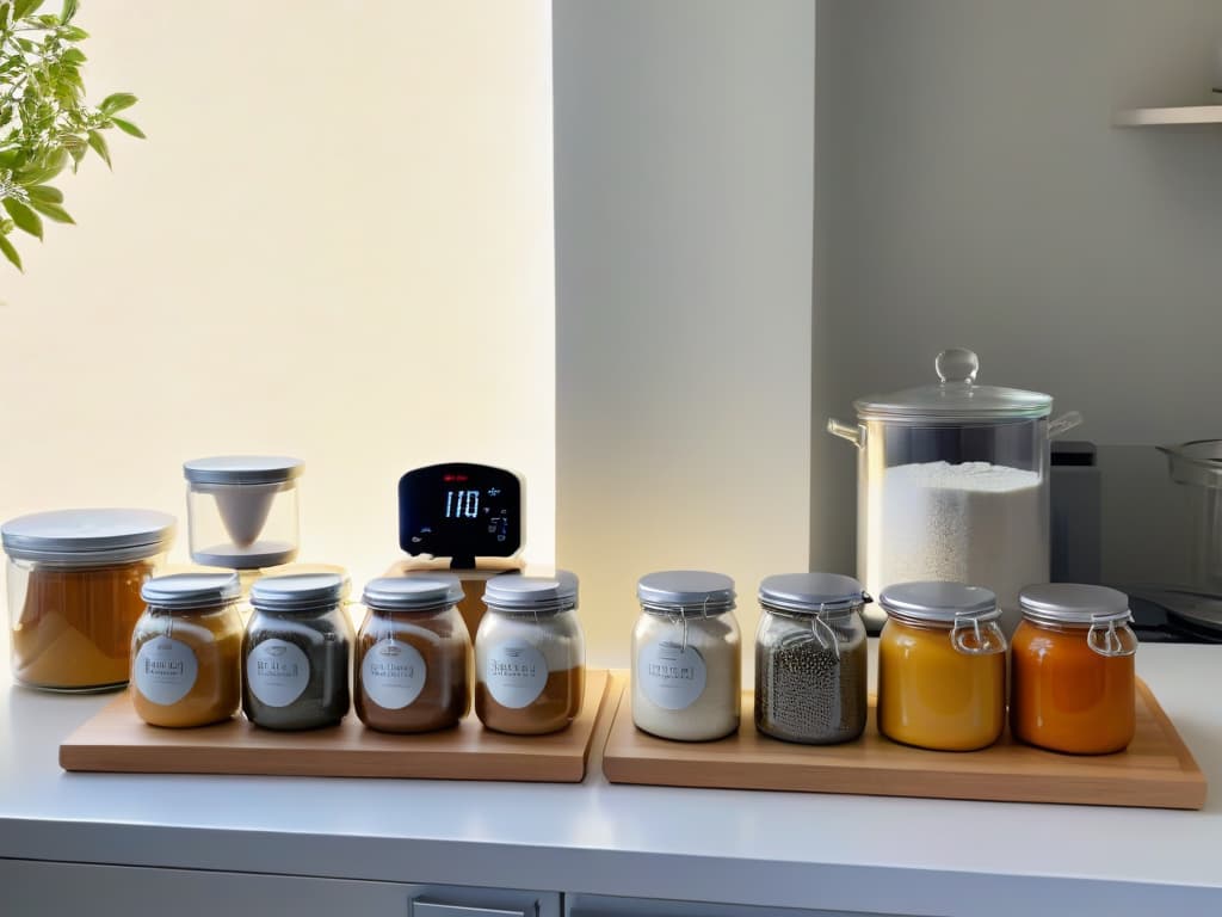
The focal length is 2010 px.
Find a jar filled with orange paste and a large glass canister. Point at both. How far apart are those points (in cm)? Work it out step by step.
Jar filled with orange paste: at (940, 666), depth: about 148.9 cm
Large glass canister: at (955, 482), depth: about 173.1 cm
Offset across the image: about 14.3 cm
Depth offset = 173.1 - 148.9 = 24.2 cm
Total distance = sqrt(offset across the image^2 + depth offset^2) = sqrt(14.3^2 + 24.2^2) = 28.1 cm
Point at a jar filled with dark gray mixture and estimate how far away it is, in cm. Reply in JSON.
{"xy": [810, 659], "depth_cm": 150.6}
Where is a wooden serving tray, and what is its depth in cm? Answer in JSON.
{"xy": [915, 768], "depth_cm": 147.0}
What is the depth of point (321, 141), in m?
2.170
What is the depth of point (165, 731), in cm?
157.7
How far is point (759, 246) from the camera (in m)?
1.805
